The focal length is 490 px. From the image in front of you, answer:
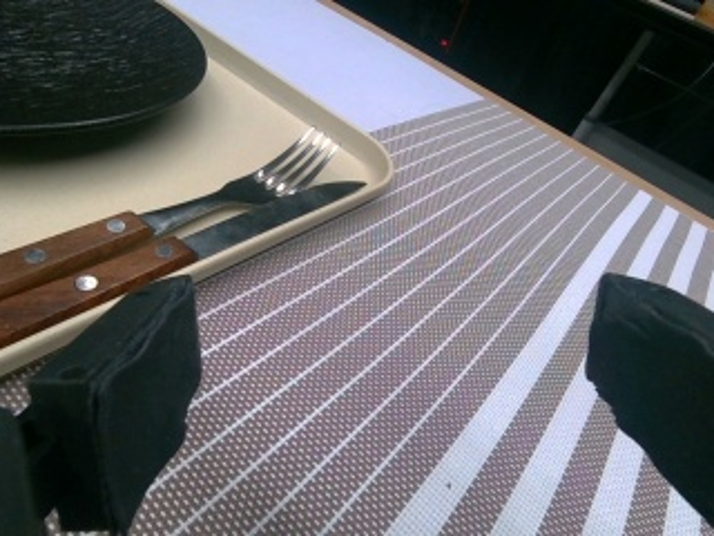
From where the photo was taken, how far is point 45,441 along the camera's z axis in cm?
6.1

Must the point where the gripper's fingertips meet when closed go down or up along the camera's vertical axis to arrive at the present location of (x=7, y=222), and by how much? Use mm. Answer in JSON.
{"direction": "up", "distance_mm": 23}

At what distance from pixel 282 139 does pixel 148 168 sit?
0.257 feet

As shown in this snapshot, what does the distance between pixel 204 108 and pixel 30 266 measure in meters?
0.15

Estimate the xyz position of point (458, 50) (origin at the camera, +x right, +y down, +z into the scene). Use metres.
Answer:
(0.381, -0.817, 1.819)

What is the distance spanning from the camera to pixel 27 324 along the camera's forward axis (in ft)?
0.42

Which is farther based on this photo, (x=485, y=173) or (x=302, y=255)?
(x=485, y=173)

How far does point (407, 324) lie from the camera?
0.20 m

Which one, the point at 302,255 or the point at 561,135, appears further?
the point at 561,135

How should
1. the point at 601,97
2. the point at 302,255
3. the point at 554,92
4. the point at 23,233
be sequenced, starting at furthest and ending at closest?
the point at 554,92, the point at 601,97, the point at 302,255, the point at 23,233

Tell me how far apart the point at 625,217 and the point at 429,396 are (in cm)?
25.3

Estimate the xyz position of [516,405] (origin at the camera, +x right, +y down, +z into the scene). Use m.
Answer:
(0.060, 0.052, 0.183)

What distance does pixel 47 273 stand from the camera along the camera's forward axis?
145mm

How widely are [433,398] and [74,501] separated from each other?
0.13 metres

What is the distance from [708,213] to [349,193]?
5.457 ft

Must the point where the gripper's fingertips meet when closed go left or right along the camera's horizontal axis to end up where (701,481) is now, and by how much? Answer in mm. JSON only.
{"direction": "right", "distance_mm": 41}

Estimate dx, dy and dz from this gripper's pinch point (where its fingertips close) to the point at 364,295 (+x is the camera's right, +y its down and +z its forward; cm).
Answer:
(-0.4, 0.5, 8.8)

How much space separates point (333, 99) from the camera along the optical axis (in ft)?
1.10

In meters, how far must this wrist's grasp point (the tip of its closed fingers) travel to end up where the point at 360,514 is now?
0.07

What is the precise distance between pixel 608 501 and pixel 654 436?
11.0cm

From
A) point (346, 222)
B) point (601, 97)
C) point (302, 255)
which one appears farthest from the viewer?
point (601, 97)

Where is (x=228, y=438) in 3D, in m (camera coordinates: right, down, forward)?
(-0.037, 0.049, 0.138)

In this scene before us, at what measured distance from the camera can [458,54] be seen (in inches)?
71.82

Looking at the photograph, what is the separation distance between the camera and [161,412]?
3.00 inches

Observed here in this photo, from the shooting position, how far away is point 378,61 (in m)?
0.42

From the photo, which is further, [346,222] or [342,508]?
[346,222]

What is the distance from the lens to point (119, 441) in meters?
0.06
